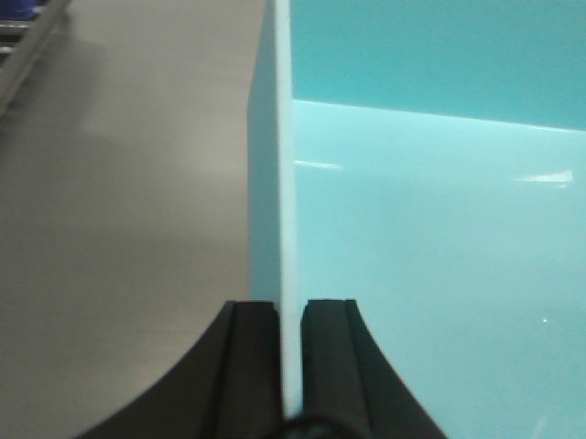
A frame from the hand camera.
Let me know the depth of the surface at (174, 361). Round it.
81 cm

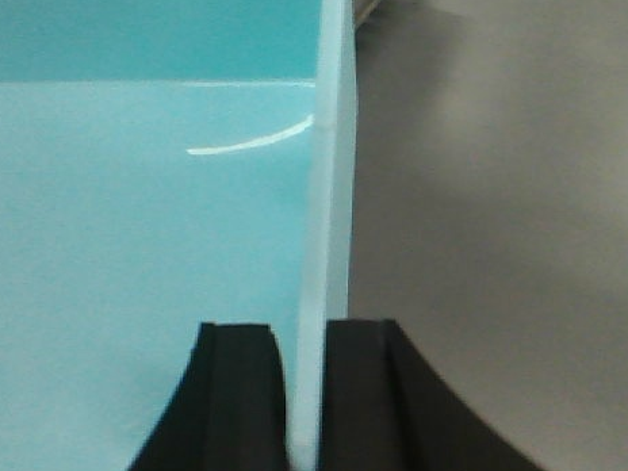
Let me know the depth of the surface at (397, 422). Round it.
9 cm

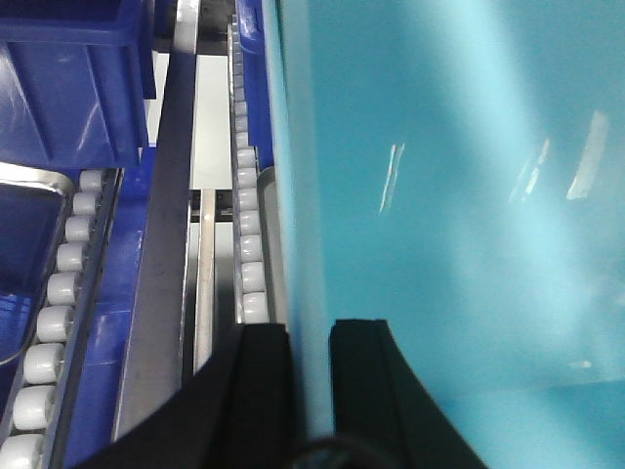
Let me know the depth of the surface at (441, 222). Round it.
23 cm

